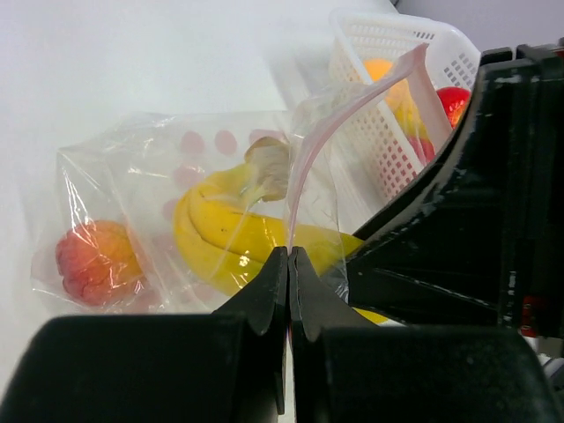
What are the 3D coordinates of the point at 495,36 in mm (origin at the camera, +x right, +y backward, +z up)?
(379, -617, 318)

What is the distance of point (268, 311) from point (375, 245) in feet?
0.237

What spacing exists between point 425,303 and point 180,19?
0.491 metres

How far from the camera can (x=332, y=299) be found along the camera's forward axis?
9.1cm

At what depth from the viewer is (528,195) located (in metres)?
0.095

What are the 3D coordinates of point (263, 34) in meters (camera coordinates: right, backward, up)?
(-0.036, -0.519, 0.269)

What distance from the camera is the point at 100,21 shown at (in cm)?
41.7

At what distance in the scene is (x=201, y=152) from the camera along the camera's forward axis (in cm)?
37.4

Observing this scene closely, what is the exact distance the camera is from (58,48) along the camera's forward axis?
37.7 cm

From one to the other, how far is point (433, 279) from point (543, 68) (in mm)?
79

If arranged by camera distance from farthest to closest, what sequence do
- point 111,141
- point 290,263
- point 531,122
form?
1. point 111,141
2. point 290,263
3. point 531,122

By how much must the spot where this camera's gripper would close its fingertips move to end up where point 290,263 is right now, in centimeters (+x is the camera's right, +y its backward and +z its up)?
(0.0, 2.5, 0.1)

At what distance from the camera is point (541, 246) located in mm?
105

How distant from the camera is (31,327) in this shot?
25.1 centimetres

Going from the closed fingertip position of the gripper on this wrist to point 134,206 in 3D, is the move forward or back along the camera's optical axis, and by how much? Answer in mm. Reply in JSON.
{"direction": "forward", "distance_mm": 170}

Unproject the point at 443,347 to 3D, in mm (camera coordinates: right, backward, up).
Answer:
(15, -32, -13)

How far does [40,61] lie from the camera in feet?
1.183

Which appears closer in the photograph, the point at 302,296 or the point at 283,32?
the point at 302,296

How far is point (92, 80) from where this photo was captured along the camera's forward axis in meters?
0.372

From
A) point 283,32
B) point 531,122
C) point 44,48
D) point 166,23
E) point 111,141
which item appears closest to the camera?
point 531,122

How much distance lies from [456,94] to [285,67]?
24.5 centimetres

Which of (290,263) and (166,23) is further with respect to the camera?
(166,23)

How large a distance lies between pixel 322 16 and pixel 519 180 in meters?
0.614

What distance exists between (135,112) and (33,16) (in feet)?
0.552

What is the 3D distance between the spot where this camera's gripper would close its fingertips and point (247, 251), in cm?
3.1

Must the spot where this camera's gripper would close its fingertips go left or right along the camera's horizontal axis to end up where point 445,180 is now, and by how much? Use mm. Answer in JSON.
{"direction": "right", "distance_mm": 50}

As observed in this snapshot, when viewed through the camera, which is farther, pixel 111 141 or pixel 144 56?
pixel 144 56
